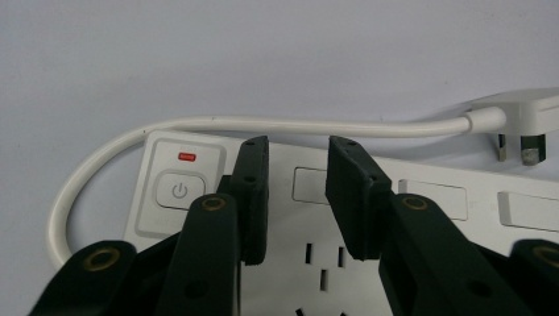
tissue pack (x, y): No tissue pack visible
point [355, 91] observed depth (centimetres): 15.6
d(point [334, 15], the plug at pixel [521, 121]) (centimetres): 11.0
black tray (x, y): Not in frame
